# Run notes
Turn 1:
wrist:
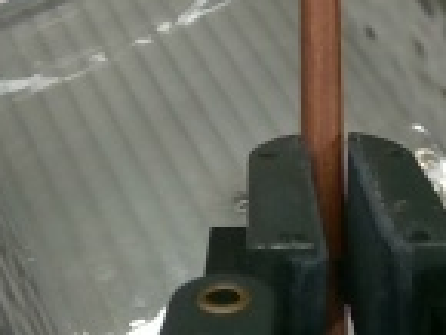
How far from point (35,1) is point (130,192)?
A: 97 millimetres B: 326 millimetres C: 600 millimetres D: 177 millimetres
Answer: A
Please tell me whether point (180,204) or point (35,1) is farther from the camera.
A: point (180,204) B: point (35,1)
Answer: B
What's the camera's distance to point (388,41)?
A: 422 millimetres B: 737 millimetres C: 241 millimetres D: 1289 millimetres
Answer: C
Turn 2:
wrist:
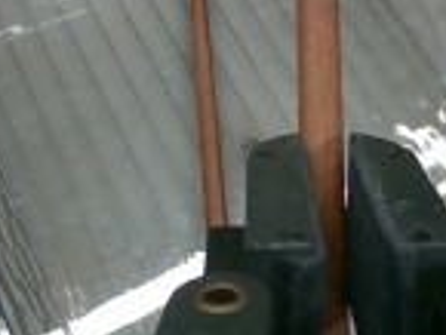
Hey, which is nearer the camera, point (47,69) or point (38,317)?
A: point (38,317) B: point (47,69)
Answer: A
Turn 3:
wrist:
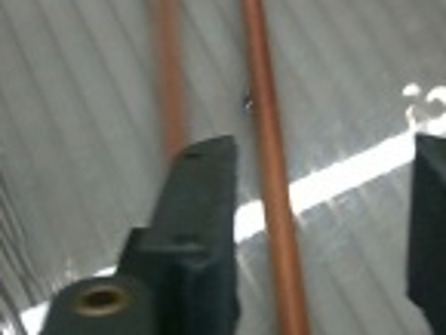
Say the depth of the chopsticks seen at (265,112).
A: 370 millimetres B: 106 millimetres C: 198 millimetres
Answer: C
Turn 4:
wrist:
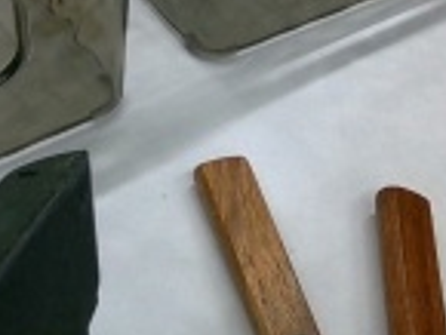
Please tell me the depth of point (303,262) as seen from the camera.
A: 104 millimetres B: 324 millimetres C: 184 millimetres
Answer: C
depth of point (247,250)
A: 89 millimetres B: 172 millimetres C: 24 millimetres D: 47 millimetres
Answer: B
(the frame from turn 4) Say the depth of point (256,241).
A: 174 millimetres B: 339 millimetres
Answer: A
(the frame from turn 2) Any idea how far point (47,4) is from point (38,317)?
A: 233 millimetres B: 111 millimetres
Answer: B
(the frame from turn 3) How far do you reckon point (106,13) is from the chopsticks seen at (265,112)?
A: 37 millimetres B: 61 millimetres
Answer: B
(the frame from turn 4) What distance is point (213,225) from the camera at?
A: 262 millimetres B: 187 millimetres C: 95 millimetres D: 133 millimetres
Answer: B
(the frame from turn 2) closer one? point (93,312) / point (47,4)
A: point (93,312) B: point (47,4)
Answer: A
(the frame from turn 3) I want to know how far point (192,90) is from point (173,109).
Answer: 8 millimetres
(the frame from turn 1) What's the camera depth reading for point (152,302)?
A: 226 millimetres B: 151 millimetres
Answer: A
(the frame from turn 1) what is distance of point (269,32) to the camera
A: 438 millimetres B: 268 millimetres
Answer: B
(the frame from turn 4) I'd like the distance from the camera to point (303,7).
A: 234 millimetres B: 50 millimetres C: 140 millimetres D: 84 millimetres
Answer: A
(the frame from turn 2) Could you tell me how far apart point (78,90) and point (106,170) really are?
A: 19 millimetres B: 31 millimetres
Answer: B
